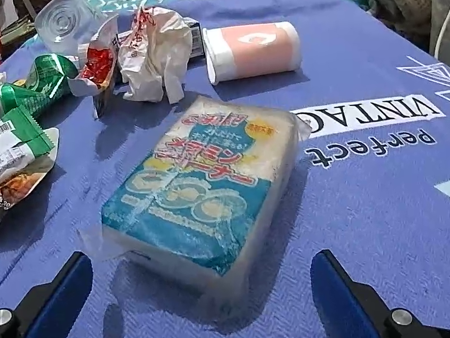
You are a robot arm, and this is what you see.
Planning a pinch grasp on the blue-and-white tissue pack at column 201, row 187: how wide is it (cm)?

6.4

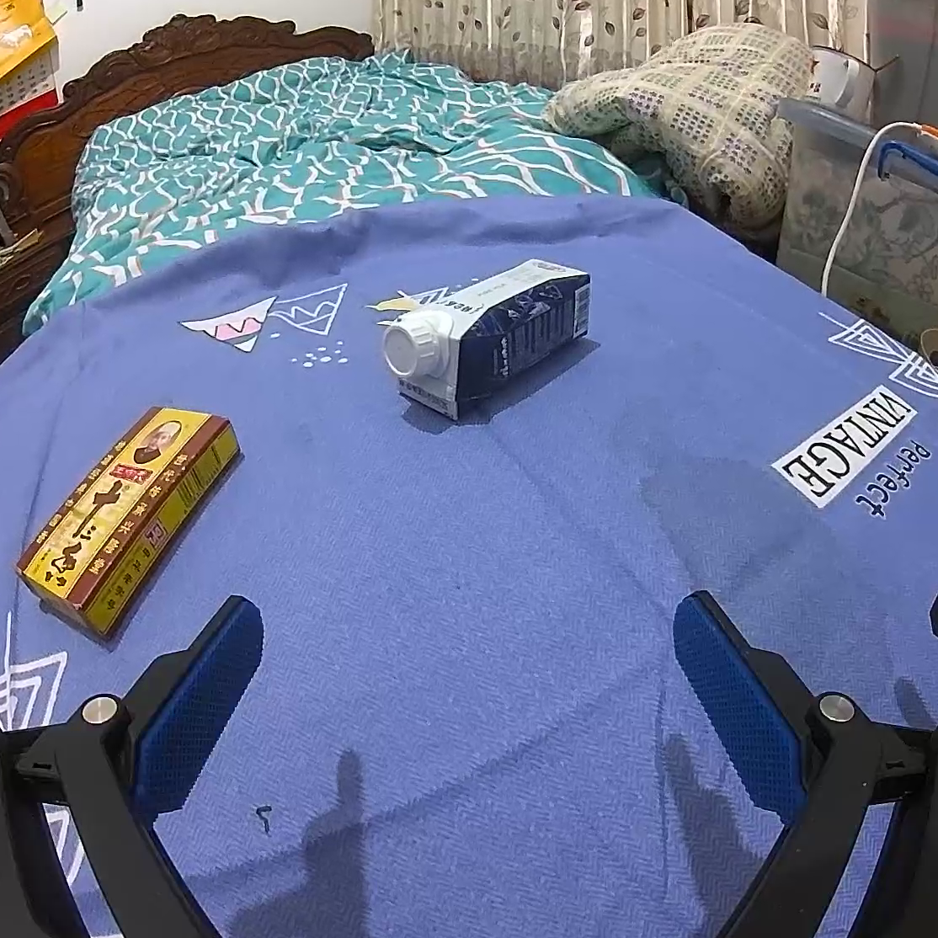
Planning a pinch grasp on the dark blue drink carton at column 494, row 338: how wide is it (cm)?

5.5

